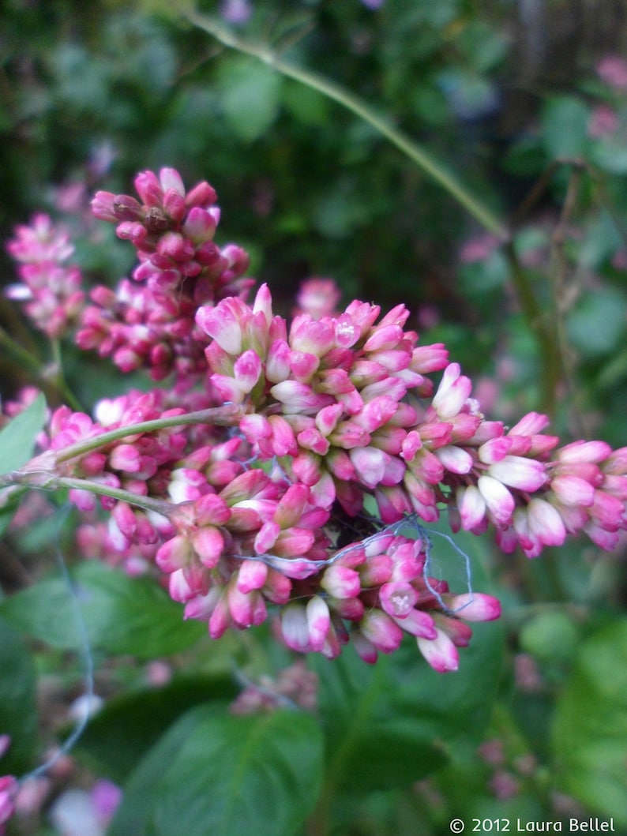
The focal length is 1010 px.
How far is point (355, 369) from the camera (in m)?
0.073
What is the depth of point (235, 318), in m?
0.073
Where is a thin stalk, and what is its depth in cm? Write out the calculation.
Pixel: (433, 172)
Opposite edges: (193, 12), (560, 376)
Size in the image = sqrt((560 - 193)^2 + (376 - 12)^2) = 517 px
True size: about 6.5 cm
Depth = focal length * true size / size in the image = 1010 * 6.5 / 517 = 12.7 cm
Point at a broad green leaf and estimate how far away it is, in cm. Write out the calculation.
Pixel: (408, 699)
Opposite edges: (338, 789), (486, 541)
Size in the image = sqrt((486 - 338)^2 + (789 - 541)^2) = 289 px
True size: about 3.0 cm
Depth = focal length * true size / size in the image = 1010 * 3.0 / 289 = 10.5 cm
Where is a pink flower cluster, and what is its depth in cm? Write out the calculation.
Pixel: (162, 277)
Opposite edges: (144, 367), (179, 174)
Size in the image = sqrt((179 - 144)^2 + (367 - 174)^2) = 196 px
True size: about 1.6 cm
Depth = focal length * true size / size in the image = 1010 * 1.6 / 196 = 8.2 cm
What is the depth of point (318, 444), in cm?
7.1
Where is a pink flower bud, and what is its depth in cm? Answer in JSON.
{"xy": [474, 606], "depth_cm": 7.5}
